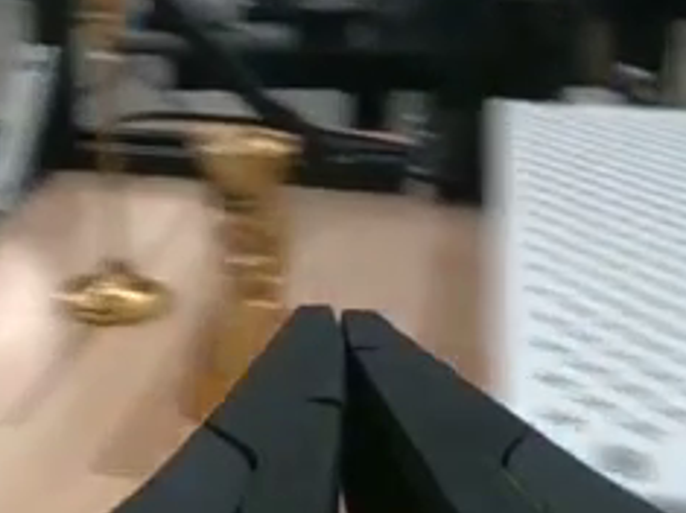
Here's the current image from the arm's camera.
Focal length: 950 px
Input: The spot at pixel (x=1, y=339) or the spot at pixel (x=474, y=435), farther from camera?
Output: The spot at pixel (x=1, y=339)
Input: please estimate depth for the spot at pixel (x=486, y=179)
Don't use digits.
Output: Seventy-four centimetres
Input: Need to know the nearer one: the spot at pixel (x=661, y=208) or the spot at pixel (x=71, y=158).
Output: The spot at pixel (x=661, y=208)
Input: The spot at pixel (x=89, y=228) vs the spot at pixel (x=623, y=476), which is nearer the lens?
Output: The spot at pixel (x=623, y=476)
